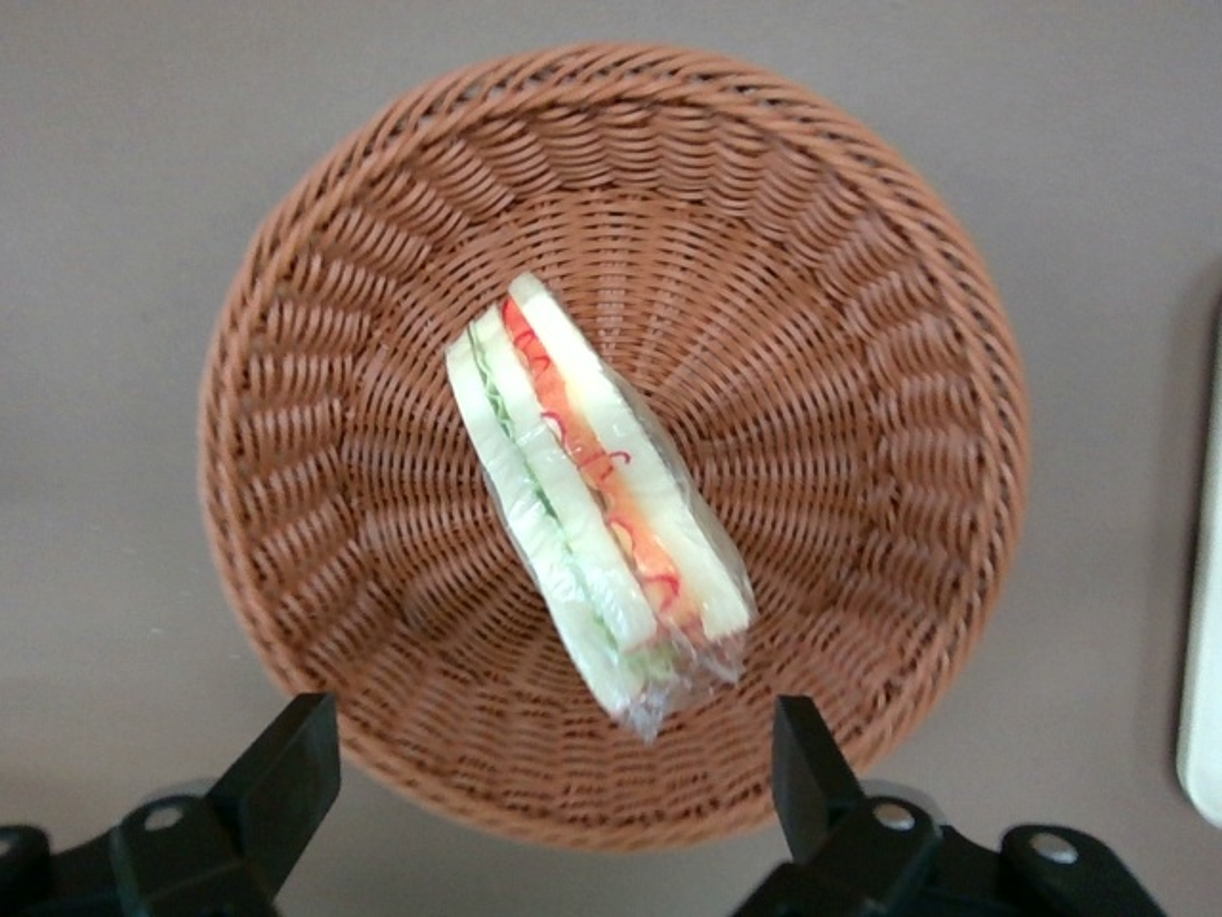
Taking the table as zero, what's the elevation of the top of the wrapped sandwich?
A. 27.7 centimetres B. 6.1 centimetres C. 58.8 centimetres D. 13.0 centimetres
D.
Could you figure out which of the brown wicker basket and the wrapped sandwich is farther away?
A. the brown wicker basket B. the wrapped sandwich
A.
